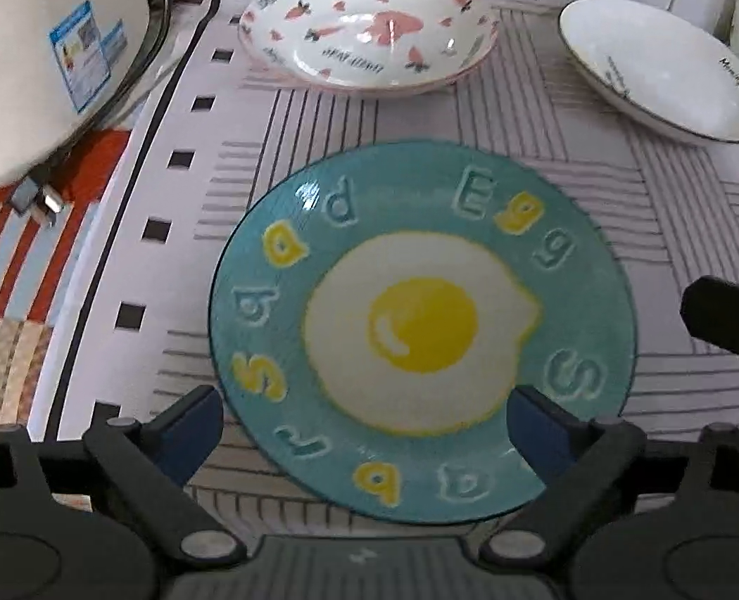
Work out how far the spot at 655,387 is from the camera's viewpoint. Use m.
The camera is 0.245 m from the spot at 655,387.

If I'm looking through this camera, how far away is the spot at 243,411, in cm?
I'd say 20.9 cm.

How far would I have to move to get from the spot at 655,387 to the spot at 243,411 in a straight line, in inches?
The distance is about 8.1 in.

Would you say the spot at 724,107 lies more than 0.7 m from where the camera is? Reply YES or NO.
NO

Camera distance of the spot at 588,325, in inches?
About 9.5 in from the camera.

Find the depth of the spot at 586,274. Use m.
I'd estimate 0.251 m.

